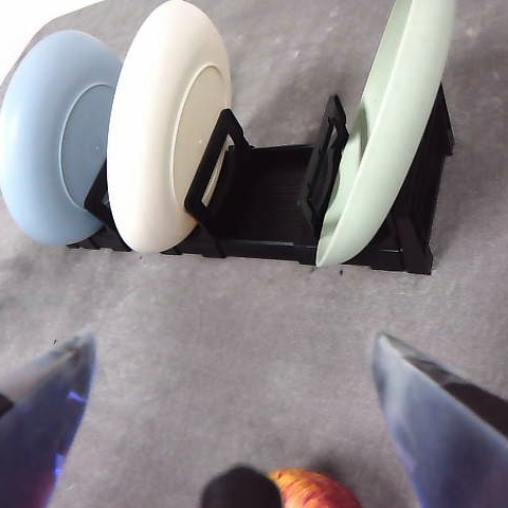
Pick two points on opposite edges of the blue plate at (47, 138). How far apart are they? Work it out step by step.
Actual size ≈ 18.6 cm
Edge pixels: (41, 241), (66, 30)
Size in the image = √((66 - 41)² + (241 - 30)²) = 212 px
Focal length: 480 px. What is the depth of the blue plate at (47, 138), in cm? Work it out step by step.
Depth = focal length × actual size / size in the image = 480 × 18.6 / 212 = 42.1 cm
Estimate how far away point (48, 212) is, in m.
0.42
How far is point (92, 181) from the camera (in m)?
0.45
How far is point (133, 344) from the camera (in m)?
0.44
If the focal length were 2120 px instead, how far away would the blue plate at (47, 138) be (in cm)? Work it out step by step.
Depth = focal length × actual size / size in the image = 2120 × 18.6 / 212 = 186.0 cm
